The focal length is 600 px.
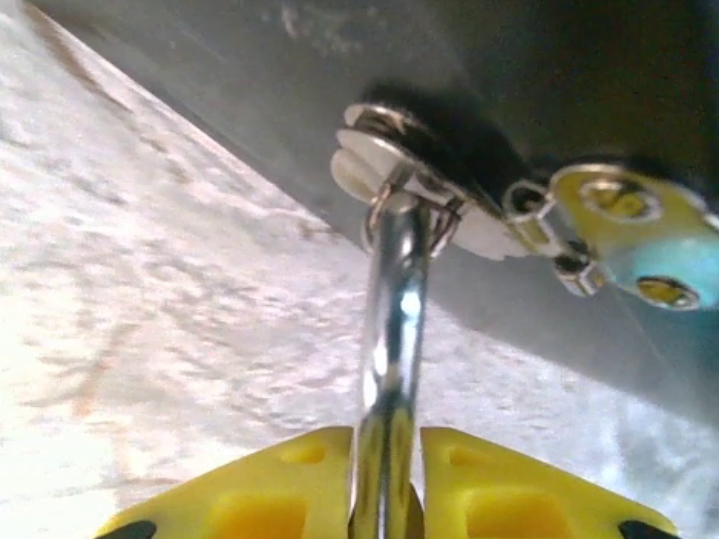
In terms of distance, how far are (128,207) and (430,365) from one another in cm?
9.8

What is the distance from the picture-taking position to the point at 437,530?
0.064 m

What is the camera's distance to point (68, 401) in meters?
0.099

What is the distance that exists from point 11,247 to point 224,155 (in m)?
0.037

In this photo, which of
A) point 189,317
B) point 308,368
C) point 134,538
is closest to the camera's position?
point 134,538

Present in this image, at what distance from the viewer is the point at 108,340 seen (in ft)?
0.329

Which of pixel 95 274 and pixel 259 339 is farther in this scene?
pixel 259 339

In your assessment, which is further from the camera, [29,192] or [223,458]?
[223,458]

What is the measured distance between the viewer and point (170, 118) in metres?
0.097

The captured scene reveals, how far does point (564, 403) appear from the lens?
9.50 inches

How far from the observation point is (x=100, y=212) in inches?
3.68

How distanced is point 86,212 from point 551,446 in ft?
0.685

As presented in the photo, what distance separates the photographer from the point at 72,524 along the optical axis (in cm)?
10.5

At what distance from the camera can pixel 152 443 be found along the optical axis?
11.2 centimetres

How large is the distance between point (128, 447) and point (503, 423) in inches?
5.37

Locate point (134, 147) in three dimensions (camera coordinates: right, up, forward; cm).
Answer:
(-3.5, 1.9, 9.4)

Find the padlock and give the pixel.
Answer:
(394, 310)

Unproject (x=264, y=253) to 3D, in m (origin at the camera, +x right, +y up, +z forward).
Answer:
(-0.018, 0.003, 0.118)
